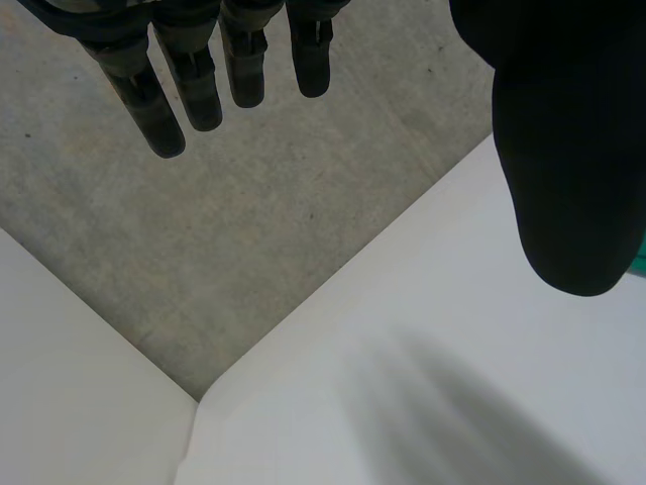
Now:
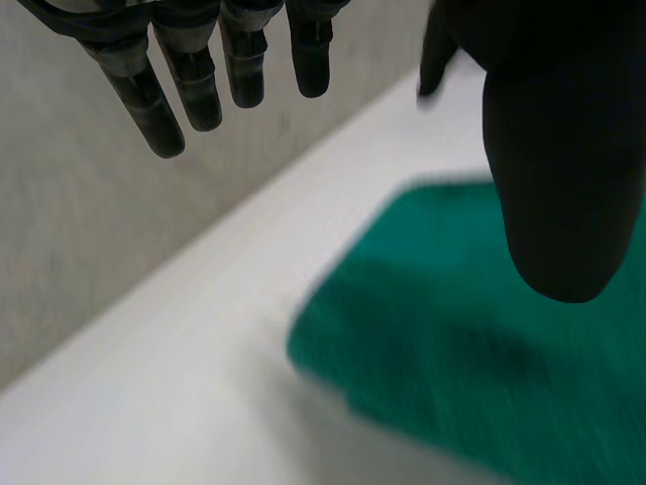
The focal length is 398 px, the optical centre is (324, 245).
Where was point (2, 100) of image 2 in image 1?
[277, 81]
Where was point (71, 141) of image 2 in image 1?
[323, 108]
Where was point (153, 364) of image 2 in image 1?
[434, 280]
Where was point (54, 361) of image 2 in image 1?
[318, 295]
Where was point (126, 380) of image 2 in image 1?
[409, 294]
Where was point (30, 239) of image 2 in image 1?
[297, 194]
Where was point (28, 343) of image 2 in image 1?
[297, 280]
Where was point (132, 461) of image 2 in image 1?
[454, 342]
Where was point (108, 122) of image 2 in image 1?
[351, 88]
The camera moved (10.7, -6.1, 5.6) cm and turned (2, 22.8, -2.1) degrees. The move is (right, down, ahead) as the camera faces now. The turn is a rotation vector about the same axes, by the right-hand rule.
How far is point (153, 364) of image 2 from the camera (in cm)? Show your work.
Same point in image 1: (434, 280)
Lens distortion: small
Corrected for the turn = (434, 280) rotated by (-2, -22.8, 2.1) degrees = (271, 294)
Parallax in x = 271 - 153 = 118 px
Pixels from centre = 271 - 324 = -53 px
Depth = (focal length · move right - pixels from centre · move ahead) / parallax = (398 · 10.7 - (-53) · 5.6) / 118 = (4258.6 - (-296.8)) / 118 = 4555.4 / 118 = 38.6 cm
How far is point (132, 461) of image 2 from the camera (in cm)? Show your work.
Same point in image 1: (454, 342)
Lens distortion: small
Corrected for the turn = (454, 342) rotated by (-2, -22.8, 2.1) degrees = (288, 354)
Parallax in x = 288 - 132 = 156 px
Pixels from centre = 288 - 324 = -36 px
Depth = (focal length · move right - pixels from centre · move ahead) / parallax = (398 · 10.7 - (-36) · 5.6) / 156 = (4258.6 - (-201.6)) / 156 = 4460.2 / 156 = 28.6 cm
